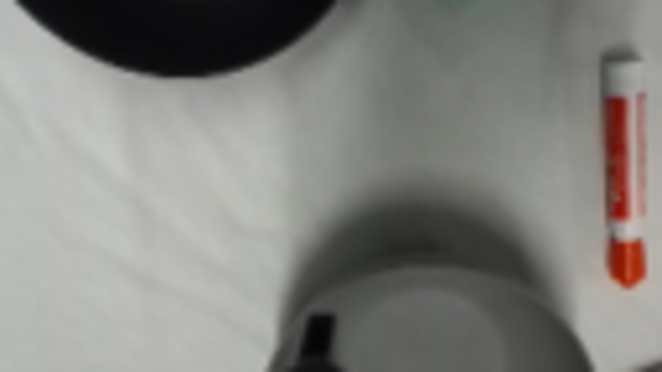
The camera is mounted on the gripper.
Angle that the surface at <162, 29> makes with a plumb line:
24°
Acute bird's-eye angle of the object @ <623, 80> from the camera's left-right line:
80°
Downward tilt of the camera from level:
73°
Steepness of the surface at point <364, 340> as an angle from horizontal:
3°
